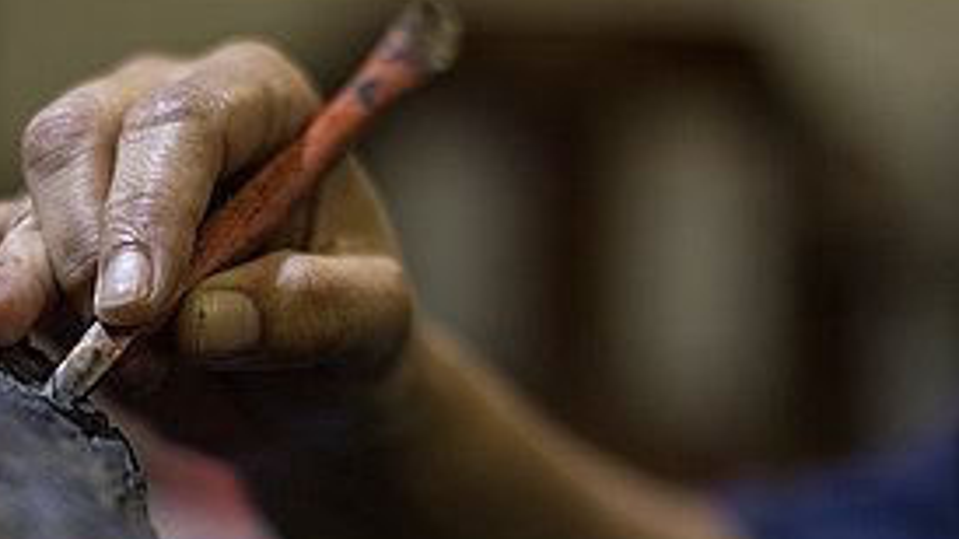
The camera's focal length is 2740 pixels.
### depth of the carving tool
I'd say 25.1 in.

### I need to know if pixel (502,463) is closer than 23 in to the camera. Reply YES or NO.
NO

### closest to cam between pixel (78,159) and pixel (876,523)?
Pixel (78,159) is closest.

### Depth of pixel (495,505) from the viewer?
Estimated at 34.4 in.

